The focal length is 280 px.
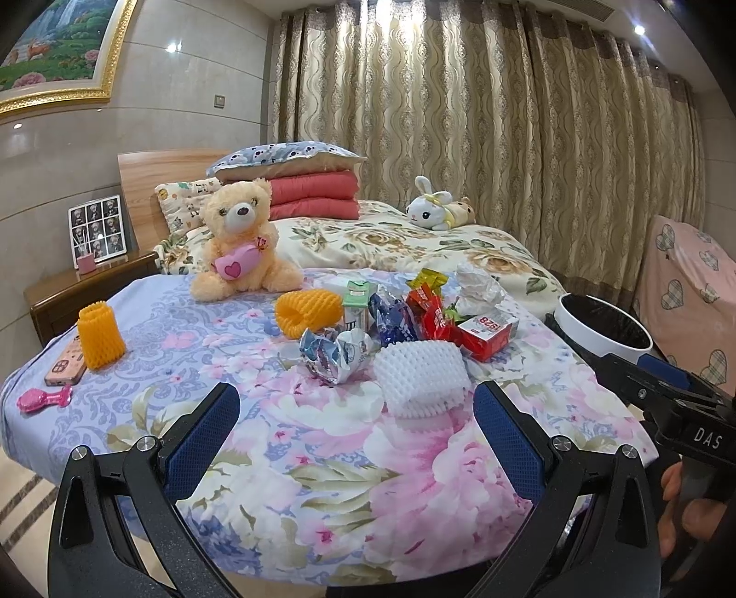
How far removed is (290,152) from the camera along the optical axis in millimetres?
940

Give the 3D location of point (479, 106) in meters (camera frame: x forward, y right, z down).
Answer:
(1.307, 0.765, -1.197)

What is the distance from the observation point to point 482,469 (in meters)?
0.171

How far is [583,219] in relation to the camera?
4.301ft

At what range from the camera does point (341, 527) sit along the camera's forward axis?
0.139m

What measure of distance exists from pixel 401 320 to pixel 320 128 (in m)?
1.813

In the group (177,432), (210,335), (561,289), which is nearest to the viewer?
(177,432)

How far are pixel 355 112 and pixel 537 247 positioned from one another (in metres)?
1.435

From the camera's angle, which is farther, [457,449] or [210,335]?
[210,335]

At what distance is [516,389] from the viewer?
0.251m

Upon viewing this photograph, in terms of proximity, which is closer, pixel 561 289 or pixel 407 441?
pixel 407 441

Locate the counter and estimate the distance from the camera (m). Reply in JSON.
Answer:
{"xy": [322, 465], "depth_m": 0.185}

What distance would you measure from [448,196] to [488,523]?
3.267 ft

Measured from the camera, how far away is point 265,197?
1.551 ft

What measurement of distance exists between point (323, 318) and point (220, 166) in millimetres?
876

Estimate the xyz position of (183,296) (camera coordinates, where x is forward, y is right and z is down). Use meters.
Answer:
(0.469, -0.322, -0.012)

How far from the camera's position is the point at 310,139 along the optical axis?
1.689m

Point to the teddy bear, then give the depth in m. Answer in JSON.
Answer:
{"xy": [239, 243], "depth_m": 0.447}

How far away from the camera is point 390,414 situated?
0.237 metres
